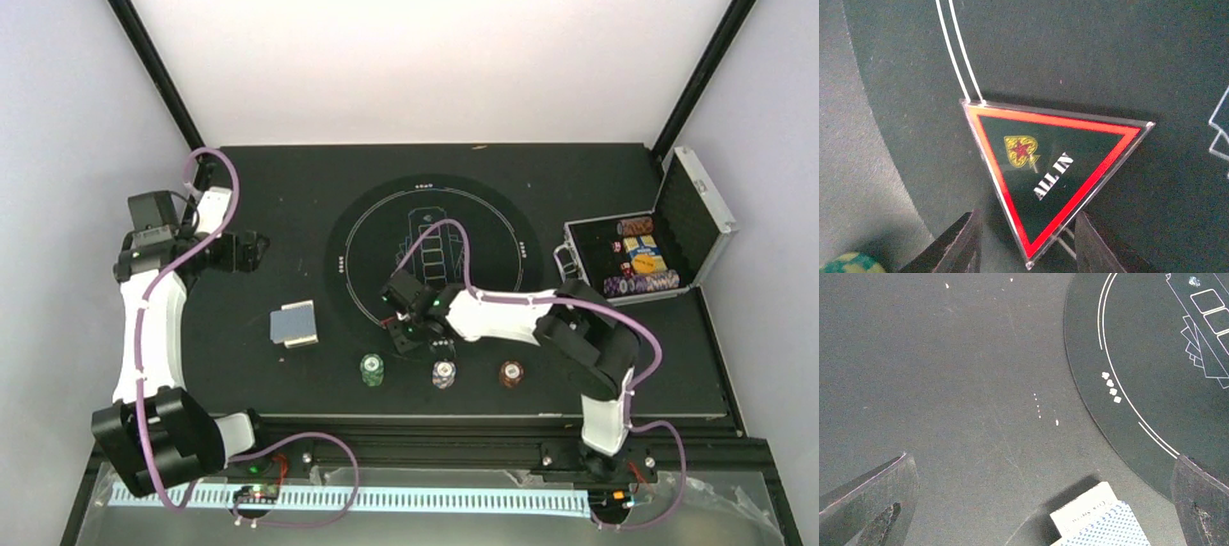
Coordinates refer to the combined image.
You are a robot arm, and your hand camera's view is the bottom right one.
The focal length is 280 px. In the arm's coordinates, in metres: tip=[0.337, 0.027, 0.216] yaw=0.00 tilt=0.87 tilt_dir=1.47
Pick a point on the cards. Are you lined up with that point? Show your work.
Cards: at (1098, 526)
Spot straight below the gripper: (1020, 491)
Offset right in the picture ≈ 0.069 m
Offset up in the picture ≈ -0.030 m
Picture right, in the arm's axes = (cos(yaw), sin(yaw)) = (cos(0.00), sin(0.00)) = (1.000, 0.000)
Picture up, in the arm's axes = (-sin(yaw), cos(yaw)) = (0.000, 1.000)
Move = offset right × picture right + offset up × picture up = 0.069 × (1.000, 0.000) + (-0.030) × (0.000, 1.000) = (0.069, -0.030) m
Goal = tip + move = (0.337, 0.027) + (0.069, -0.030) = (0.406, -0.003) m
Length of the move = √(0.069² + (-0.030)²) = 0.075 m
Lined up (within 0.02 m)? 0.075 ≥ 0.02, so no
